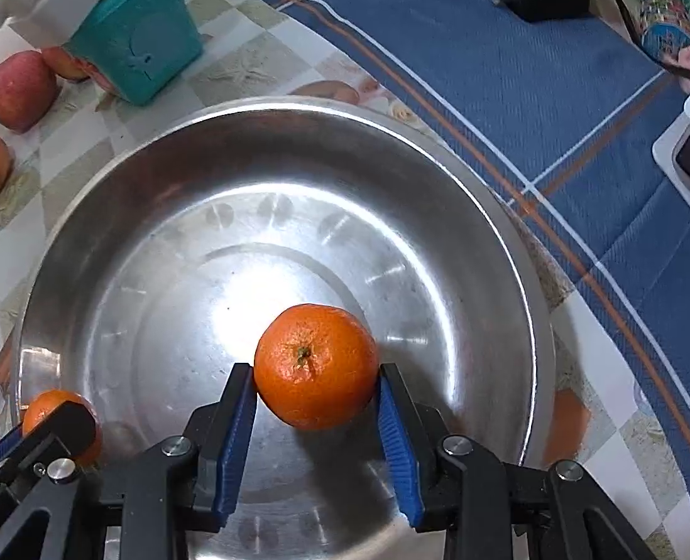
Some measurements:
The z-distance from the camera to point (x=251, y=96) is 205 millimeters.
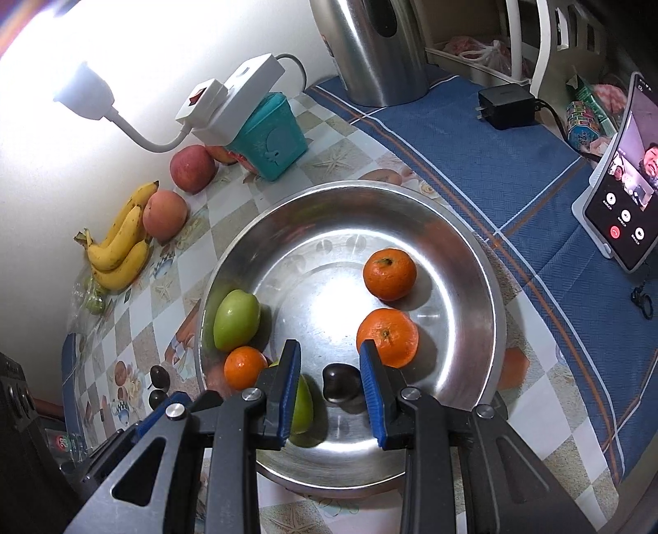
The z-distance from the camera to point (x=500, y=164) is 186 millimeters.
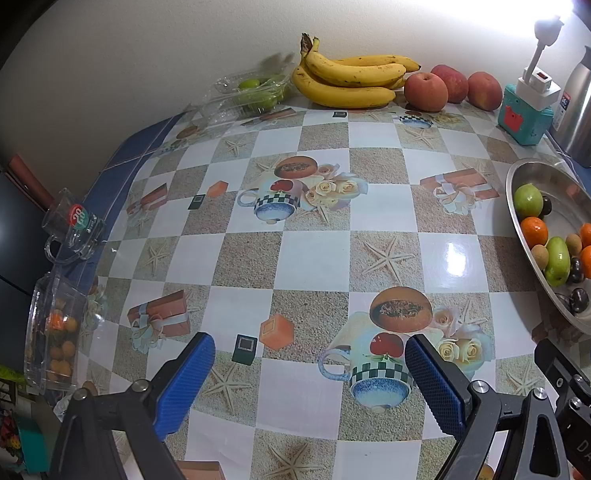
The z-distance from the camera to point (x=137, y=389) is 59 millimeters.
